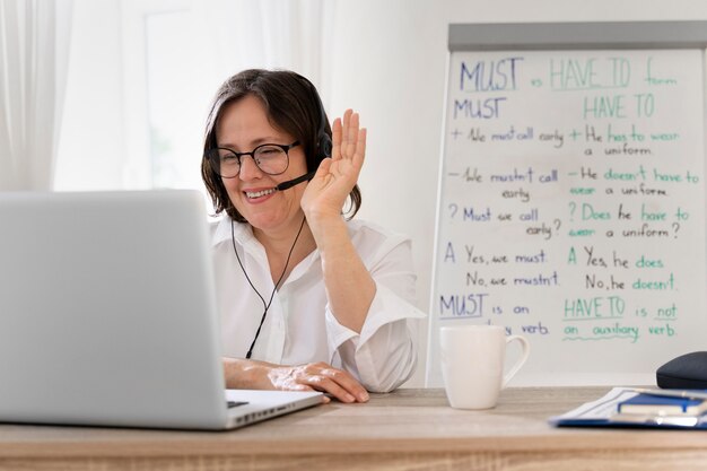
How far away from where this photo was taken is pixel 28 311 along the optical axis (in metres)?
0.94

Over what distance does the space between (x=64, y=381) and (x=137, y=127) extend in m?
2.28

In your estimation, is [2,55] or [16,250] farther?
[2,55]

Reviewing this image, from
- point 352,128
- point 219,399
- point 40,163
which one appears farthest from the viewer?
point 40,163

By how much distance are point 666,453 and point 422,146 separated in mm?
2068

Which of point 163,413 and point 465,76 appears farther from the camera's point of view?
point 465,76

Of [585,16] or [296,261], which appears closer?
[296,261]

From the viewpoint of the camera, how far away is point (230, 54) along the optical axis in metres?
2.82

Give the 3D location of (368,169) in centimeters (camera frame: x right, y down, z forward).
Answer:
(5, -21, 289)

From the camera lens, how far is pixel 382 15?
9.59 ft

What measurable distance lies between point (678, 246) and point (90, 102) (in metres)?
1.93

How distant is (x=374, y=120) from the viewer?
289cm

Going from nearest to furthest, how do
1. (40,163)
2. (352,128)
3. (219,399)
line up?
(219,399) < (352,128) < (40,163)

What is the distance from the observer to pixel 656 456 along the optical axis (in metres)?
0.88

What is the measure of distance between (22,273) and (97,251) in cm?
10

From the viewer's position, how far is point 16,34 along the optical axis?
8.40 ft

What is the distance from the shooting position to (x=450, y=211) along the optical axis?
264 centimetres

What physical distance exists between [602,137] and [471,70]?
0.44 m

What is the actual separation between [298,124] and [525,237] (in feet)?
3.48

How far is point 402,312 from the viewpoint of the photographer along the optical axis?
145 cm

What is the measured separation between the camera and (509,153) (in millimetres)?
2658

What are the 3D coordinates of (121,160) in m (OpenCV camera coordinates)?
(-0.79, -0.26, 3.06)

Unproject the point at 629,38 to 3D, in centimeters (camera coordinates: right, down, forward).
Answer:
(82, -58, 265)
